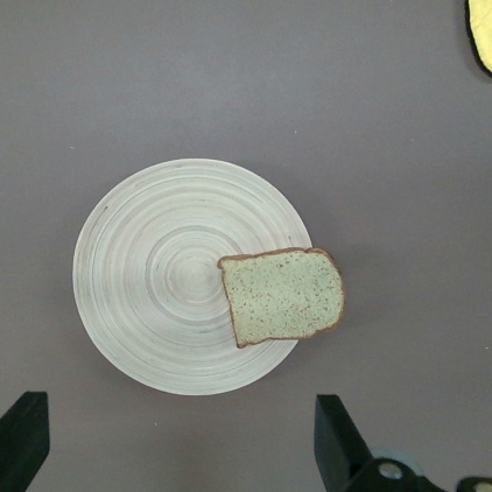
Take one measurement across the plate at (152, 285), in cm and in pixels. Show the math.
Real size ~ 30.1 cm
Opposite edges: (171, 393), (205, 159)
Size in the image = sqrt((205 - 171)**2 + (393 - 159)**2) = 236 px
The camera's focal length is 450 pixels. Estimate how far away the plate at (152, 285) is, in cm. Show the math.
Depth = focal length * real size / size in the image = 450 * 30.1 / 236 = 57.4 cm
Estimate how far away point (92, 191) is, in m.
0.580
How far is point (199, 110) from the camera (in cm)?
56.2
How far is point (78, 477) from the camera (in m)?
0.635
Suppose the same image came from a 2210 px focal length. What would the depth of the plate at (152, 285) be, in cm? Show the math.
Depth = focal length * real size / size in the image = 2210 * 30.1 / 236 = 281.9 cm
